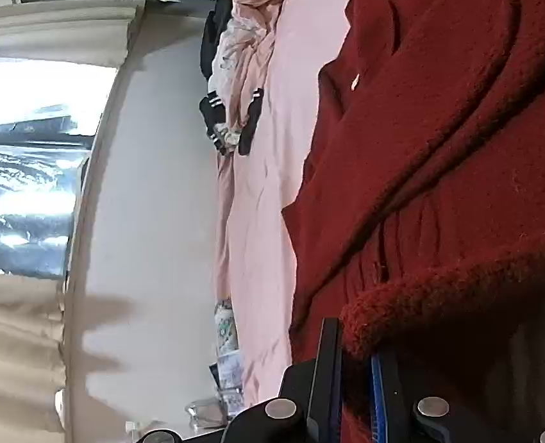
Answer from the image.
Query: Between pixel [371, 250] and pixel [535, 73], which is at greater depth?
Result: pixel [371, 250]
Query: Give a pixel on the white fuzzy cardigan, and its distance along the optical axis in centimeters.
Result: Not in view.
Query: Given pixel [198, 356] and pixel [179, 40], return the one closer to the camera.
Result: pixel [198, 356]
Query: Is it the case that the cardigan at [454, 134] lies farther from the camera than pixel [41, 391]?
Result: No.
